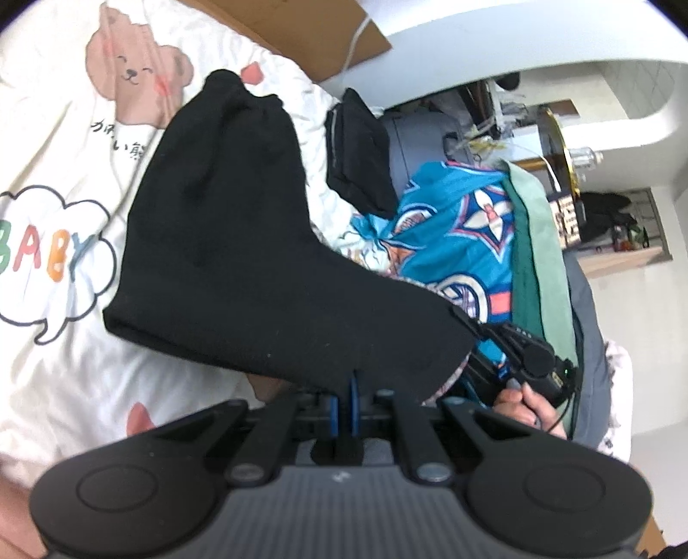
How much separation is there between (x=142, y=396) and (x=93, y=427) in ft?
0.207

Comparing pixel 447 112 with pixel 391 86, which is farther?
pixel 447 112

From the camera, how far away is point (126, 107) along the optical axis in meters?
0.255

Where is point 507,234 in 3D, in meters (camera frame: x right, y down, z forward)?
(0.365, -0.151, 0.618)

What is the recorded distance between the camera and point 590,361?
0.552 m

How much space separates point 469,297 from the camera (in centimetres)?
65.8

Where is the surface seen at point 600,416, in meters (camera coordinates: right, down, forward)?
(0.587, 0.257, 0.503)

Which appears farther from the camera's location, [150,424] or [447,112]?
[447,112]

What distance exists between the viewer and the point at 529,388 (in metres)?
0.318

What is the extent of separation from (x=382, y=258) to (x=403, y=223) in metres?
0.107

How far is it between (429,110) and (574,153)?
747mm

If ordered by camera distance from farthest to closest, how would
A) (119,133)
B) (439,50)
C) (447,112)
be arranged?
(447,112), (439,50), (119,133)

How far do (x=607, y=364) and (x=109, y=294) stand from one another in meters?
0.943

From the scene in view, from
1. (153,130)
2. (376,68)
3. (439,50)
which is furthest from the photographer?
(376,68)

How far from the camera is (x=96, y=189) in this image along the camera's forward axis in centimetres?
23.2

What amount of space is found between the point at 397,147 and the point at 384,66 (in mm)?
331

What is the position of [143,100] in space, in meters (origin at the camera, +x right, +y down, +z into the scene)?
(-0.241, -0.248, 0.273)

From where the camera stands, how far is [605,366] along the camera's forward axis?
1.822 ft

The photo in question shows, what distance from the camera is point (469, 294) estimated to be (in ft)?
2.167

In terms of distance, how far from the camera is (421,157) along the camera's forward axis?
35.86 inches

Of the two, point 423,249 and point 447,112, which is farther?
point 447,112

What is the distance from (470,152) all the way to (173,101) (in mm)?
939

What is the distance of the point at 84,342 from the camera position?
0.703 feet
